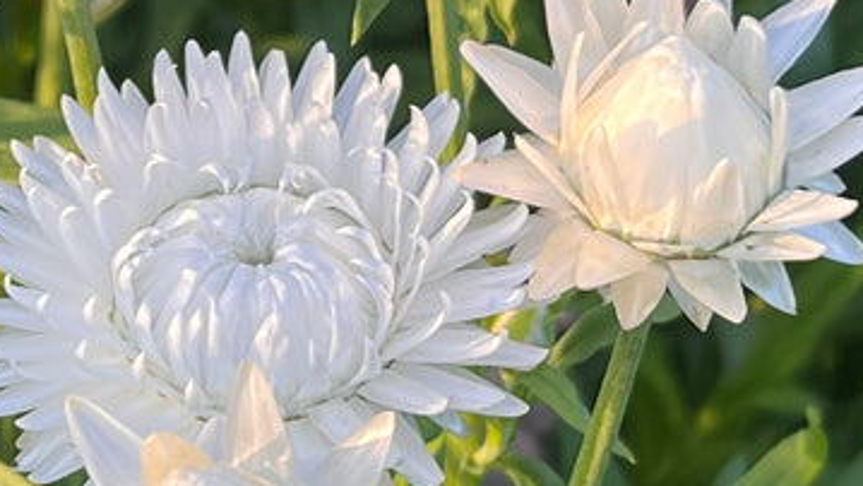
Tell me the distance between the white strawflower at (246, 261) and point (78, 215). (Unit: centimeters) 1.5 centimeters.
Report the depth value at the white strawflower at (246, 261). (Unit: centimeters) 28.4 centimeters.
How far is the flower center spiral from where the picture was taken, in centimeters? 27.6 centimeters.
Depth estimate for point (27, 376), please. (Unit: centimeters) 28.2 centimeters.
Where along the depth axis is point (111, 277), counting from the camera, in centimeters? 28.5 centimeters.
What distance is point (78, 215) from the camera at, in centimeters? 28.6 centimeters.
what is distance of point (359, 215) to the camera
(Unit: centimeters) 28.4 centimeters.
